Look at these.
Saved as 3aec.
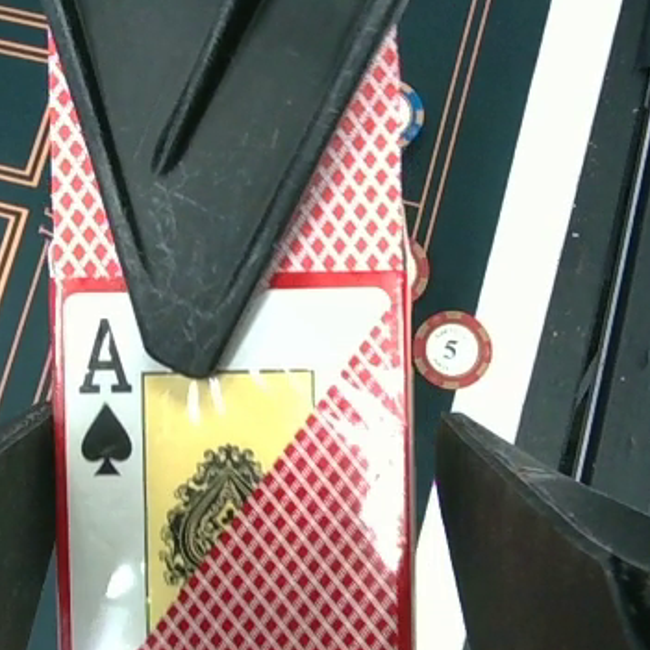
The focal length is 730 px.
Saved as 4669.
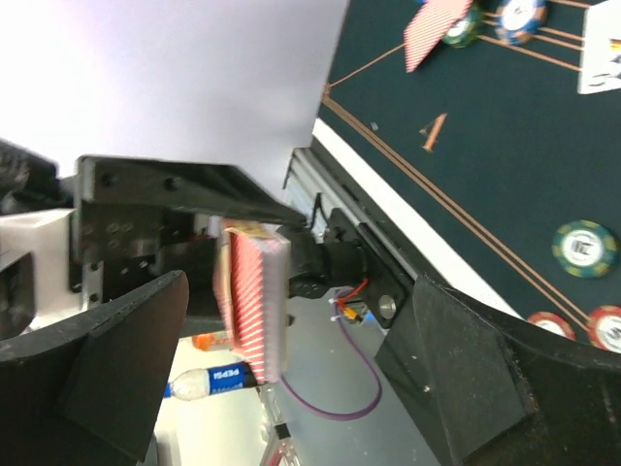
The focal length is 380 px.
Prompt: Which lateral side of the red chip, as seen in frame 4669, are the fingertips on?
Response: left

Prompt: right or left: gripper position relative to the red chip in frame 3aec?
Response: left

